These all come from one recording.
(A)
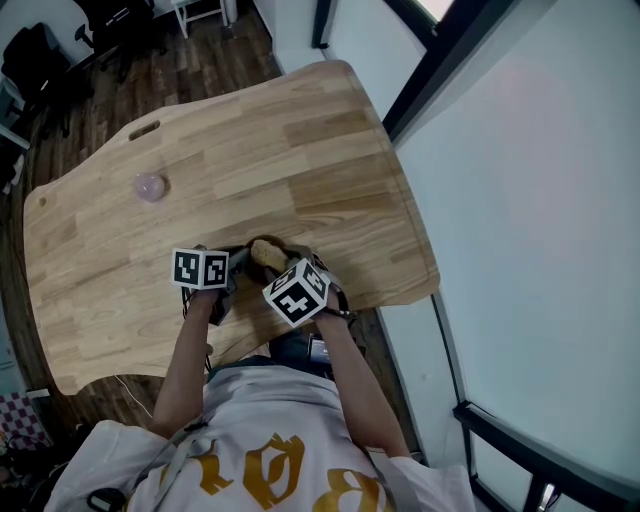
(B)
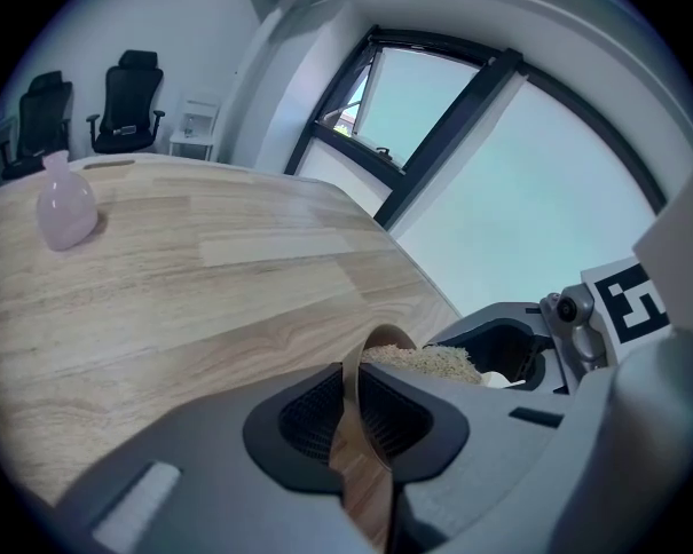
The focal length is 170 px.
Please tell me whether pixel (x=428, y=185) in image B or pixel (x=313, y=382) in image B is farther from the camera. pixel (x=428, y=185) in image B
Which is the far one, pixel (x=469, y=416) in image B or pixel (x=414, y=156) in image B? pixel (x=414, y=156) in image B
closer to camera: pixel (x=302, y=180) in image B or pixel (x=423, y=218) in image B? pixel (x=302, y=180) in image B
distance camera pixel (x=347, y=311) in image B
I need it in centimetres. 22.0 cm
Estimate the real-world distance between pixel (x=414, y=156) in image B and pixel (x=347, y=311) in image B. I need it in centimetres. 80.4 cm
